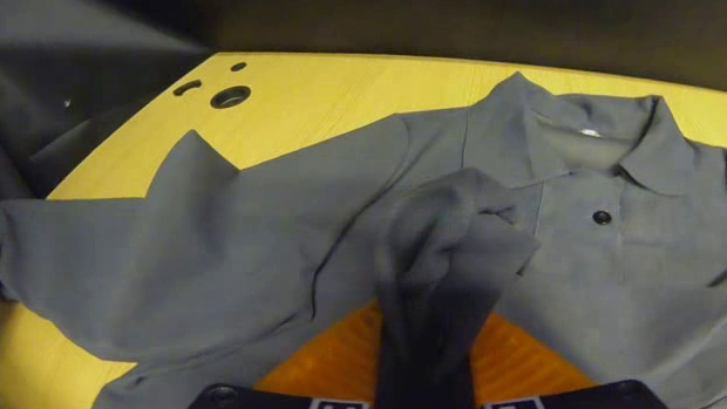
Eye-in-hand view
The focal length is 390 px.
the surface at (x=197, y=306) or the surface at (x=321, y=242) nearer to camera
A. the surface at (x=321, y=242)
B. the surface at (x=197, y=306)
B

Check which of the surface at (x=311, y=229) and the surface at (x=263, y=73) is farther from the camera.
A. the surface at (x=311, y=229)
B. the surface at (x=263, y=73)
B

Is it the surface at (x=705, y=116) or the surface at (x=144, y=81) that's closer to the camera?
A. the surface at (x=144, y=81)
B. the surface at (x=705, y=116)
B

From the surface at (x=321, y=242), how far is the surface at (x=144, y=81)?
A. 32 cm
B. 75 cm
C. 115 cm
D. 49 cm
D

Is it more than 70 cm from the camera to the surface at (x=148, y=159)?
A. Yes
B. No
B

Judging from the image, how far is the surface at (x=705, y=116) from the surface at (x=197, y=306)?
A. 53 cm
B. 109 cm
C. 224 cm
D. 26 cm
A

